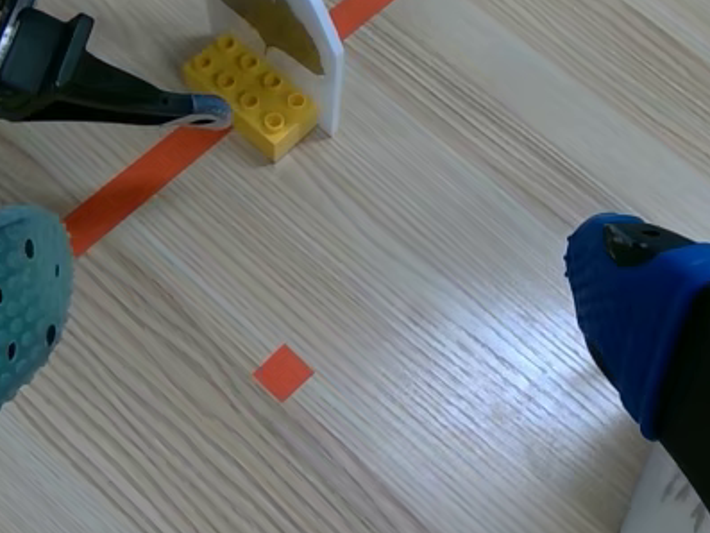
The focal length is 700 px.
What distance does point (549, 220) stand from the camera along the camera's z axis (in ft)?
1.23

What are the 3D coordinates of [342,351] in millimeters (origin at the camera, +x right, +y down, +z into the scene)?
(-6, 40, 333)

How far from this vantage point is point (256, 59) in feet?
1.16

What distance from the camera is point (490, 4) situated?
1.402ft

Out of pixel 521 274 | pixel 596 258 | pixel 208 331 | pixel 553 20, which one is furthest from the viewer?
pixel 553 20

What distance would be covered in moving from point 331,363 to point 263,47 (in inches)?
6.31

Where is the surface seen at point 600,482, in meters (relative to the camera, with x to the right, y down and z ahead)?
(0.115, 0.101, 0.329)

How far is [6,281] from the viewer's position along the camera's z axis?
10.2 centimetres

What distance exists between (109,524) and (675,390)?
0.26 metres

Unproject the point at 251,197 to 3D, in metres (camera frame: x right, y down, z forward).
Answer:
(-0.052, -0.035, 0.355)

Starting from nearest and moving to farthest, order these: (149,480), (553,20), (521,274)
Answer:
(149,480) < (521,274) < (553,20)

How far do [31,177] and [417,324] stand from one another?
20.0cm

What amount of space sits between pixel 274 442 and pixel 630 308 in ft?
0.77

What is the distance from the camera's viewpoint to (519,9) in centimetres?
42.9

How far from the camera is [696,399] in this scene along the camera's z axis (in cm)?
9.2

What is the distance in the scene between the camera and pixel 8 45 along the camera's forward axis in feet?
0.76

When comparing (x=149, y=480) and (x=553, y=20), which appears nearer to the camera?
(x=149, y=480)

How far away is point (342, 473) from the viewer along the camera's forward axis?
1.028ft

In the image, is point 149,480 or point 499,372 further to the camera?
point 499,372

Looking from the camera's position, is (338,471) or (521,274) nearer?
(338,471)

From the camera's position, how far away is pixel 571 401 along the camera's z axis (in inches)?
13.42

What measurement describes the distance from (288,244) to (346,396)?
0.08m

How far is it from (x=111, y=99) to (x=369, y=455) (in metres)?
0.18
